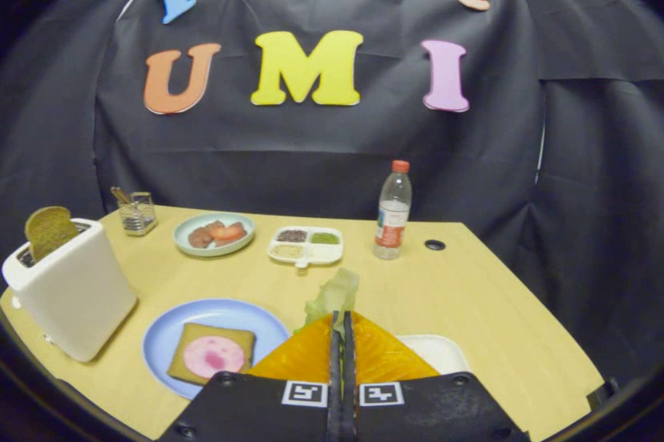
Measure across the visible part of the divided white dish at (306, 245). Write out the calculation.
True span ~ 16.4 cm
Edges: (268, 247), (342, 247)
Span in pixels = 342 - 268 = 74 px
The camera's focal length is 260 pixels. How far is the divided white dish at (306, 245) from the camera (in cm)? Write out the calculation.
Distance = focal length * true span / span in pixels = 260 * 16.4 / 74 = 57.6 cm
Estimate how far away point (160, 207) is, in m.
0.689
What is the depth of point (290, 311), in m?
0.363
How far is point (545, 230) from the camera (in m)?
0.755
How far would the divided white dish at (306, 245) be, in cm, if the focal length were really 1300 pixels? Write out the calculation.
Distance = focal length * true span / span in pixels = 1300 * 16.4 / 74 = 288.1 cm
